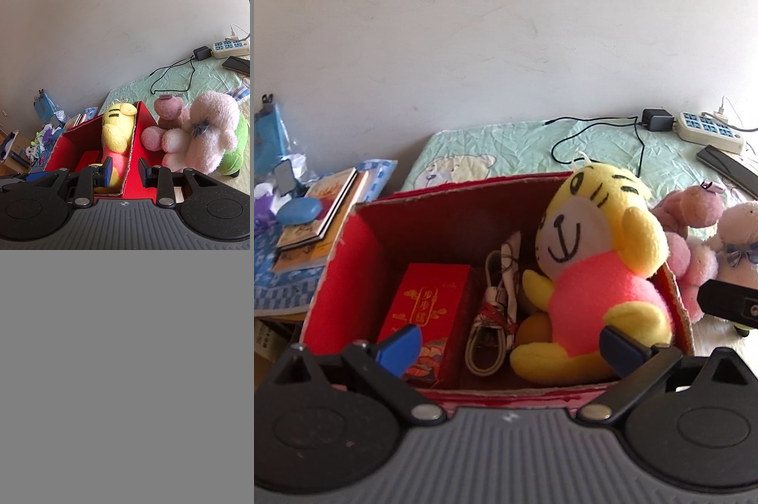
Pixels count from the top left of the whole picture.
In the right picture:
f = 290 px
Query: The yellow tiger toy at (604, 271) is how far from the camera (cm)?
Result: 18.8 centimetres.
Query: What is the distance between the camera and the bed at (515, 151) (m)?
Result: 0.536 metres.
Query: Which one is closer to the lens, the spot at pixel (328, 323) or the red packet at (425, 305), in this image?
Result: The spot at pixel (328, 323).
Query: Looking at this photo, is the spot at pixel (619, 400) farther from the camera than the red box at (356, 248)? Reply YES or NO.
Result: NO.
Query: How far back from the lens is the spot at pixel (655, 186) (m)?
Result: 0.421 metres.
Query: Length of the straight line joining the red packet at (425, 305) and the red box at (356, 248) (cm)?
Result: 9.9 centimetres.
